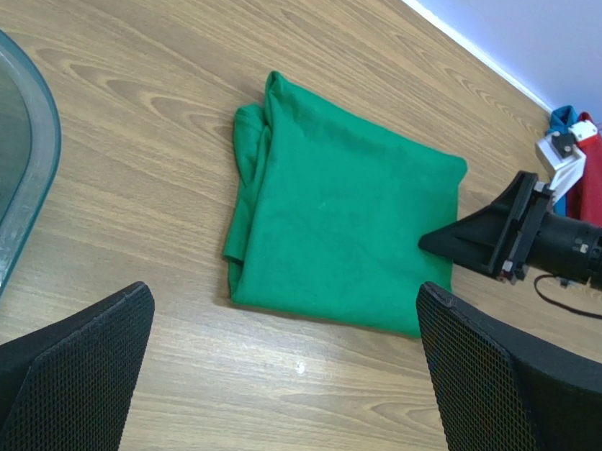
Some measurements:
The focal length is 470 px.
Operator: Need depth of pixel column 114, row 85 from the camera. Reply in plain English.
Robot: 375 millimeters from the camera.
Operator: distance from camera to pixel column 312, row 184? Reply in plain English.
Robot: Roughly 432 millimeters from the viewpoint.
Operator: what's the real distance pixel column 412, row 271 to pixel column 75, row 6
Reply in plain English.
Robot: approx 383 millimeters
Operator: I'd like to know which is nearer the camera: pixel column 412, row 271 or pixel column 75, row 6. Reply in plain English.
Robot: The closer one is pixel column 75, row 6.
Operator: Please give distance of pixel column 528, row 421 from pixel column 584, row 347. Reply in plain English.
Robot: It comes to 708 millimeters.
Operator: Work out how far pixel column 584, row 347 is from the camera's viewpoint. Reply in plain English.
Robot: Pixel column 584, row 347 sits about 663 millimeters away.
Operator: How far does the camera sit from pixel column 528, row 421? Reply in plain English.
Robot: I'd estimate 76 millimeters.
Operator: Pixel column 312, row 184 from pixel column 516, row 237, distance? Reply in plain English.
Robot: I get 192 millimeters.
